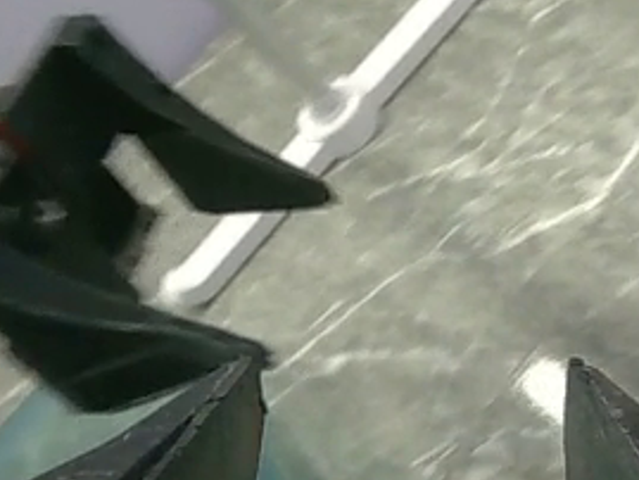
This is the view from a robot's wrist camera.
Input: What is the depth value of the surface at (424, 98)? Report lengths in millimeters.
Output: 703
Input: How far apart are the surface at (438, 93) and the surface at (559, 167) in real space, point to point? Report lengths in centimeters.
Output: 13.7
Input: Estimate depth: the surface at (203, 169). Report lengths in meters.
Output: 0.407
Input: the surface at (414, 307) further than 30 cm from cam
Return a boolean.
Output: True
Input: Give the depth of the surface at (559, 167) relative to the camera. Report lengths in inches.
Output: 23.4
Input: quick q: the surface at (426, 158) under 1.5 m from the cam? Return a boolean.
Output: True
